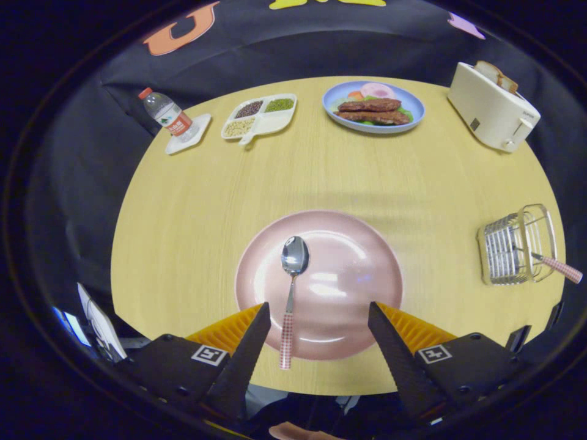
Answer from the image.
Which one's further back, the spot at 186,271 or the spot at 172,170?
the spot at 172,170
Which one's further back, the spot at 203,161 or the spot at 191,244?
the spot at 203,161
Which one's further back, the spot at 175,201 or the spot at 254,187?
the spot at 175,201
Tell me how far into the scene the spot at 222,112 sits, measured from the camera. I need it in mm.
450 millimeters
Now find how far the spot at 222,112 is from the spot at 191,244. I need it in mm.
414 millimeters
